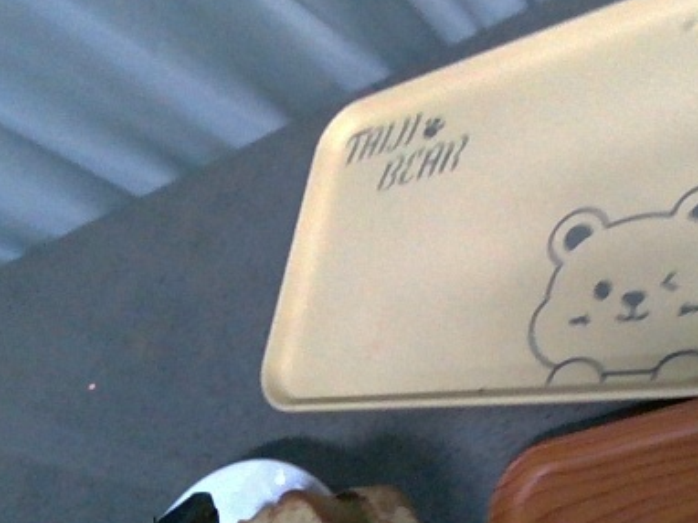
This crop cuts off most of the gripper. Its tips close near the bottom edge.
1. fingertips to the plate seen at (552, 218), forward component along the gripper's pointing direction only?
28.6 cm.
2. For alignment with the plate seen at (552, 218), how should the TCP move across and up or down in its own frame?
Right 3.8 cm, down 5.8 cm.
